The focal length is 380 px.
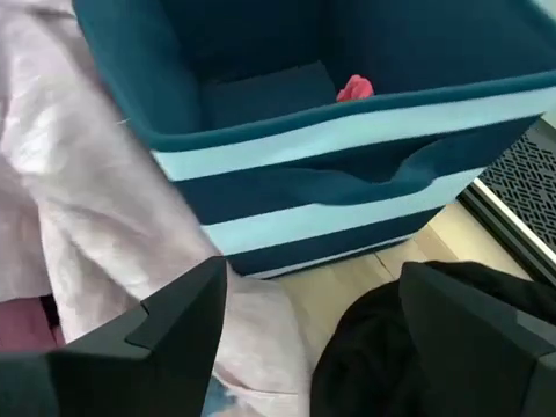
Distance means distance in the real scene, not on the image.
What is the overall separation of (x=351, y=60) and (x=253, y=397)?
402mm

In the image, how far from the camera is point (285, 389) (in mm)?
309

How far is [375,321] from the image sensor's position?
322mm

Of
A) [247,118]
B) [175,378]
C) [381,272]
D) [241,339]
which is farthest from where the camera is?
[247,118]

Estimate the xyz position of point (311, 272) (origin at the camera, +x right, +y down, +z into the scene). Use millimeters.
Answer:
(37, 73, 424)

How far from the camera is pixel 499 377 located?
0.216 ft

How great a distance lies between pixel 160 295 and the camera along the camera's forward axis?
0.08 meters

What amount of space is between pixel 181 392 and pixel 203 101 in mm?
513

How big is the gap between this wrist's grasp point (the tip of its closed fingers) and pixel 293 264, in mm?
274

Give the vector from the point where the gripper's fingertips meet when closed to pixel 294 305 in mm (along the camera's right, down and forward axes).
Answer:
(7, 86, 298)

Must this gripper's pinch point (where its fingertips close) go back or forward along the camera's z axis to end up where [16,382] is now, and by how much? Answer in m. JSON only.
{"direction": "back", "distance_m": 0.074}

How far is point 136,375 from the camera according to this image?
5.2 centimetres

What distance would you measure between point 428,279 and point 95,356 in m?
0.07

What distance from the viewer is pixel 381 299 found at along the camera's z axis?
336 mm

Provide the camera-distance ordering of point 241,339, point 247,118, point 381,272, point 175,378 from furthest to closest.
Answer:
point 247,118
point 381,272
point 241,339
point 175,378

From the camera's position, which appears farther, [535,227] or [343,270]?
[535,227]

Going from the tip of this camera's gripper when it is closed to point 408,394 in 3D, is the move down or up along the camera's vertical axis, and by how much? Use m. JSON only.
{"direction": "down", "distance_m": 0.130}

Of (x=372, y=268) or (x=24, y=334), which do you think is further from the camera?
(x=372, y=268)

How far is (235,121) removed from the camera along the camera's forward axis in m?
0.53

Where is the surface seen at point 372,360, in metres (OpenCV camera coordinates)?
(0.080, 0.128, 0.314)

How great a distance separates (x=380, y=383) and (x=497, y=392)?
27.5cm

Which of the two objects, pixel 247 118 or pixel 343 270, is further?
pixel 247 118

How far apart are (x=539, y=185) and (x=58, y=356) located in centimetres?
73.5

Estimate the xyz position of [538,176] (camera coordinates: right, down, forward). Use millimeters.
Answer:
(436, -53, 622)

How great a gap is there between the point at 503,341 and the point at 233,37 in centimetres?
51.7

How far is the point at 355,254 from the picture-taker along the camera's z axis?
0.41 meters

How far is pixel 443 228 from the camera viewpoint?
0.44 meters
